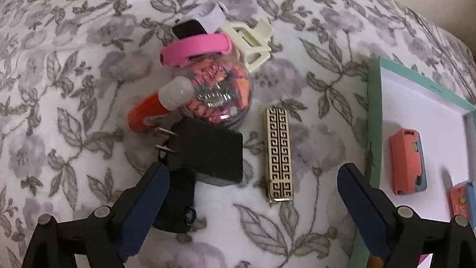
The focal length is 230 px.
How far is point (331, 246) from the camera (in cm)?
16.0
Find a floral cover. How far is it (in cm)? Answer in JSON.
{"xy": [69, 35], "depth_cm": 22.3}
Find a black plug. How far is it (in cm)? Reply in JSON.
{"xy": [209, 155], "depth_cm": 14.6}
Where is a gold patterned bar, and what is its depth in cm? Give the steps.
Pixel: (279, 153)
Edge pixels: (266, 155), (291, 154)
Apparent size = √((291 − 266)² + (155 − 154)²) = 25 px
Real size ≈ 2.1 cm
Depth = focal length × real size / apparent size = 230 × 2.1 / 25 = 19.3 cm
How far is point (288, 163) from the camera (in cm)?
17.7
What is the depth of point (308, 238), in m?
0.162
